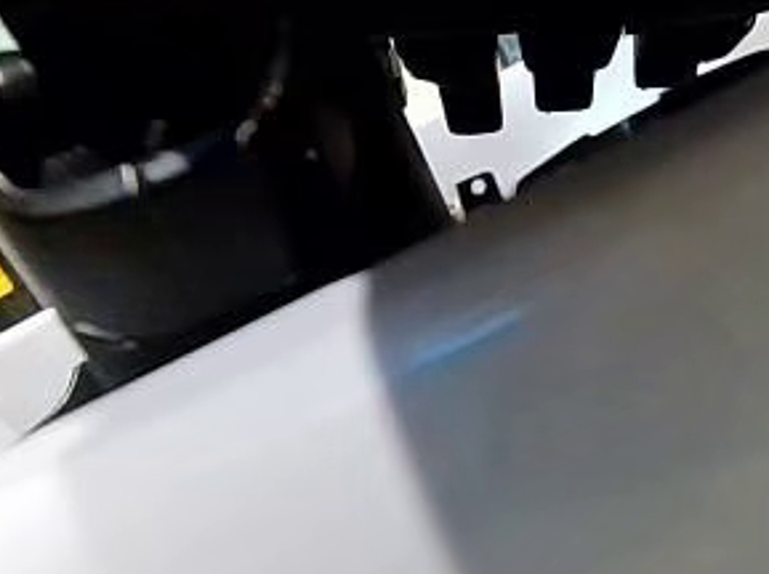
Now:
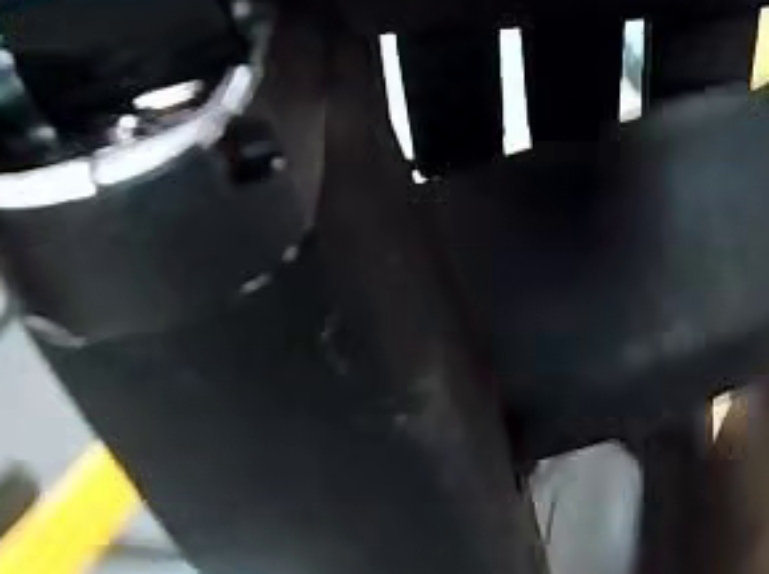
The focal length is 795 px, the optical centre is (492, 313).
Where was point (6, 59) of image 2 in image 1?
on the gripper
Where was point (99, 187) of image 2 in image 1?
moved
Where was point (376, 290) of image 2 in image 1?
moved
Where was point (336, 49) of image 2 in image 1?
on the gripper
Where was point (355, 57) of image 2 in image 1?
on the gripper
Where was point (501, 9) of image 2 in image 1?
on the gripper
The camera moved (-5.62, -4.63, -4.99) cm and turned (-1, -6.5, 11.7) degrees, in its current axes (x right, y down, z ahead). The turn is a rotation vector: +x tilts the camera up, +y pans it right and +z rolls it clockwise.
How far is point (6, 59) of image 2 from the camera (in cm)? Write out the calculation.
Match in image 1: it moves with the camera, so can't triangulate
Depth: about 5.4 cm
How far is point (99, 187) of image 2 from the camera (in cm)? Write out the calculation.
Match in image 1: it moved, so can't triangulate
Depth: about 5.0 cm
